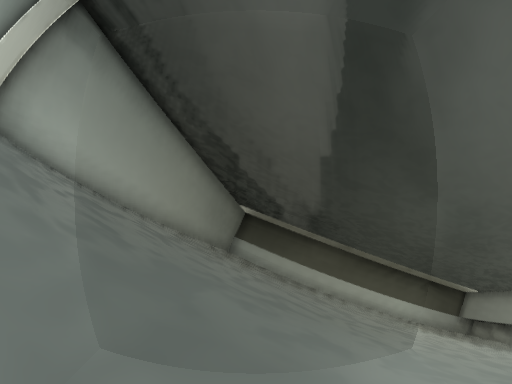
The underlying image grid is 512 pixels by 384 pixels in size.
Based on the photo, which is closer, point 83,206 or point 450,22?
point 450,22

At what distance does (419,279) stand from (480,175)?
0.702 m

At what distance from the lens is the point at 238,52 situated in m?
0.167

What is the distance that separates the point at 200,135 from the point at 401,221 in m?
0.361

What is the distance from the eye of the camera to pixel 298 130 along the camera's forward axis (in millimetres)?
240

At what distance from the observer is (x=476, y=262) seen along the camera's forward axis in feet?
1.012

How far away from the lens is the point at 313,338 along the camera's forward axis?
0.256 ft

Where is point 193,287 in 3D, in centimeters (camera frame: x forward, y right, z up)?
(8.5, -2.5, -3.8)

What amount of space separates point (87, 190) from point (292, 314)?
245 millimetres

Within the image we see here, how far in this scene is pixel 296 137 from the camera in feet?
0.835

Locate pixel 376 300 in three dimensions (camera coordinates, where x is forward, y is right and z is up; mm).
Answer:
(656, 412, -371)

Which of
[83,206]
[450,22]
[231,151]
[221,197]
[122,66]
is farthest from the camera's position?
[221,197]

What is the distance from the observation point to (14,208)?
0.131 ft

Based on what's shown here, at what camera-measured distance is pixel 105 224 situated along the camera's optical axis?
10.8cm

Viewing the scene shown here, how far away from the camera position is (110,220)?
130mm

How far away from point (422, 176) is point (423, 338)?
0.589 feet

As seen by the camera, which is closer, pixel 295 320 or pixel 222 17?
pixel 295 320

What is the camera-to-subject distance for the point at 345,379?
0.043 metres

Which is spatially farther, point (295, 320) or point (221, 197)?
point (221, 197)

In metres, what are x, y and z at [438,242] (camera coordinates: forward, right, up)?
(0.323, 0.333, -0.092)

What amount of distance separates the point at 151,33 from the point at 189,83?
0.249 feet

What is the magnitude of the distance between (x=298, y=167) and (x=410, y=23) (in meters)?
0.249

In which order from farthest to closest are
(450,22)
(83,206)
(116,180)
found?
(116,180) > (83,206) > (450,22)
